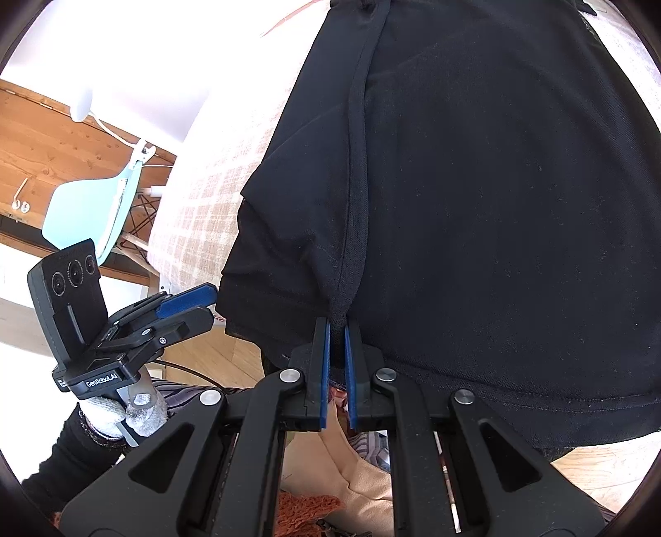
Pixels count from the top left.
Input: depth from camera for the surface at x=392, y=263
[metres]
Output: Depth: 0.114 m.
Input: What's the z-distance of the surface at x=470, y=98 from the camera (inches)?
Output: The depth is 4.1 in.
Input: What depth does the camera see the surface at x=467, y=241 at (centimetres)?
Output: Its depth is about 9.7 cm.
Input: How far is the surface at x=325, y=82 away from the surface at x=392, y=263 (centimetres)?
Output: Straight line: 16.5 cm.
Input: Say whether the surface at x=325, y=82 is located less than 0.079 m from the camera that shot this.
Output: No.
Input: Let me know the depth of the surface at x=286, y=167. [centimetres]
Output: The depth is 15.8 cm.
